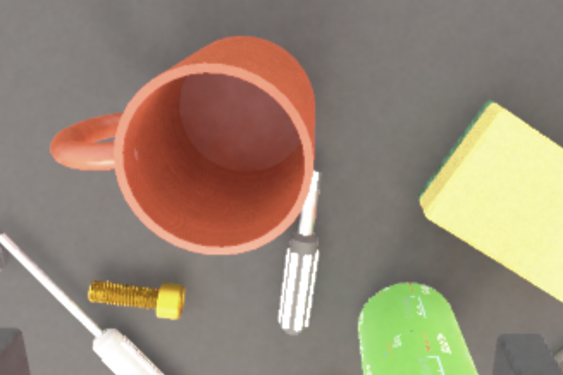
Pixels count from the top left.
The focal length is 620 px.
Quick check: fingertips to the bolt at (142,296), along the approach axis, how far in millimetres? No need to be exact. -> 195 millimeters
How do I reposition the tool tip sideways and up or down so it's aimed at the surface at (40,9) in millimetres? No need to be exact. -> 121 millimeters left and 44 millimeters up
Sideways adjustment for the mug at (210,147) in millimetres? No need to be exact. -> 45 millimeters left
